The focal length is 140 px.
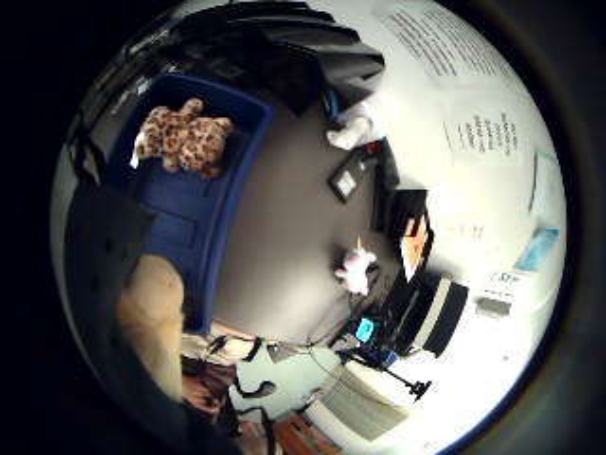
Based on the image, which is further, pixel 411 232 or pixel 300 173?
pixel 411 232

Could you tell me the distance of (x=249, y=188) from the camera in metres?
0.273

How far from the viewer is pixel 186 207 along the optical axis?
0.199m

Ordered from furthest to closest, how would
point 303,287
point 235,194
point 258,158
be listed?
1. point 303,287
2. point 258,158
3. point 235,194

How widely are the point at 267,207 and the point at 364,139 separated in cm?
32.0

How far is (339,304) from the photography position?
1.470ft

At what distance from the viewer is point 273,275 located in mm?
313

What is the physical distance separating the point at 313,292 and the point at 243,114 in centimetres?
44.8

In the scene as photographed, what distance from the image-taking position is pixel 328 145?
0.371 metres

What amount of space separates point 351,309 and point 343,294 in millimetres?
61

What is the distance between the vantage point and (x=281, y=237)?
31.8 centimetres

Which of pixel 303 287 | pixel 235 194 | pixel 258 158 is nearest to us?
pixel 235 194

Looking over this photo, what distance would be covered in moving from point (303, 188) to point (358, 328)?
0.613 m

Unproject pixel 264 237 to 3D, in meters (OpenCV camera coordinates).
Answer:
(-0.092, 0.040, 0.296)

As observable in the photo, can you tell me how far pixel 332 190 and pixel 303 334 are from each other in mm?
452

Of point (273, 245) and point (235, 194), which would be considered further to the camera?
point (273, 245)

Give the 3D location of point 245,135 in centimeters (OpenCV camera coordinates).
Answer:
(-12.3, -16.6, 24.4)

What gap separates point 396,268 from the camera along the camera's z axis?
66.6 cm

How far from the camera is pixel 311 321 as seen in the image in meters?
0.386

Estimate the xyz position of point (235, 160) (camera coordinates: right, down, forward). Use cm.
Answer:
(-13.6, -11.2, 24.2)

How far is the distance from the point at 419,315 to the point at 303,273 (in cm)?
103.6

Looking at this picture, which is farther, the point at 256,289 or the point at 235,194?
the point at 256,289

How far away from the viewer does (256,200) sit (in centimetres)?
28.3
